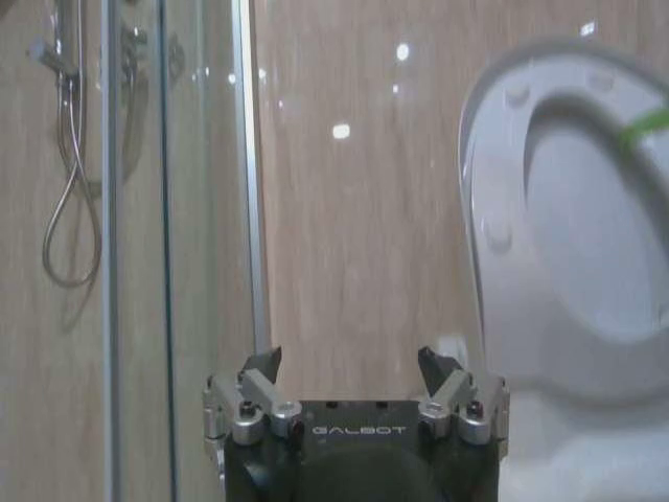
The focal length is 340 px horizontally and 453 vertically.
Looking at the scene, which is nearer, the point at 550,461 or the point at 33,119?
the point at 550,461

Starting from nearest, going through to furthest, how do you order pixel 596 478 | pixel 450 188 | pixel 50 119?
pixel 596 478 → pixel 450 188 → pixel 50 119

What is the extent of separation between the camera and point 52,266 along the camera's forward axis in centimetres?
89.4

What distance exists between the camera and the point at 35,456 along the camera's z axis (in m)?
0.83

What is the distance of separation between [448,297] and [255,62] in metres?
0.71

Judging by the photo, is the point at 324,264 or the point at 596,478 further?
the point at 324,264

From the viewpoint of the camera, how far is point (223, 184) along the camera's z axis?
33.90 inches

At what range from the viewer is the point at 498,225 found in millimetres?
494

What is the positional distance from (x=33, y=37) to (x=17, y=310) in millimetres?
601

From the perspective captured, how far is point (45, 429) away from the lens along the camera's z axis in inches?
33.24

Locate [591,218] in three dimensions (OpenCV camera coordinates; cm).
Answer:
(41.5, -4.6, 54.7)

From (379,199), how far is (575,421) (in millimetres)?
556

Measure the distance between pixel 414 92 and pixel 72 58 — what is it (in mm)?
938

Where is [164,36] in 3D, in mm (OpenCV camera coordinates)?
(-250, -237, 483)

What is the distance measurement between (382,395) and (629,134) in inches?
23.85

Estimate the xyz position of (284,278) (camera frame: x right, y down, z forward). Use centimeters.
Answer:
(-14.2, 4.7, 90.4)

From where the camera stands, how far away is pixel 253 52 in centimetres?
94.5

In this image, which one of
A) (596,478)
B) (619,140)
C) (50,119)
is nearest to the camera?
(596,478)

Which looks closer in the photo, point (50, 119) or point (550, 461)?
point (550, 461)

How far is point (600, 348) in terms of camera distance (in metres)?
0.46

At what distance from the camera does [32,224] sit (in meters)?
0.92

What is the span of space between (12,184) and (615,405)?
1426mm

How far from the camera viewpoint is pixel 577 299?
20.63 inches
